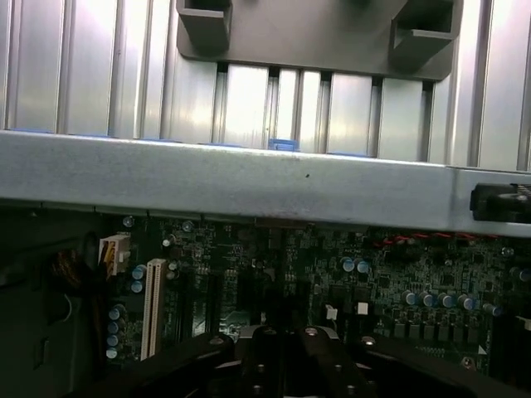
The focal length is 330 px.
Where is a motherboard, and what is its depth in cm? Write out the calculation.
Location: (432, 290)
Edge pixels: (109, 292), (511, 298)
Size in pixels = √((511 − 109)² + (298 − 292)²) = 402 px
Real size ≈ 28.8 cm
Distance = focal length × real size ÷ size in pixels = 330 × 28.8 ÷ 402 = 23.6 cm
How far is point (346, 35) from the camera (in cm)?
24.6
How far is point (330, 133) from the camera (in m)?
0.251
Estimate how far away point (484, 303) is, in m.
0.232
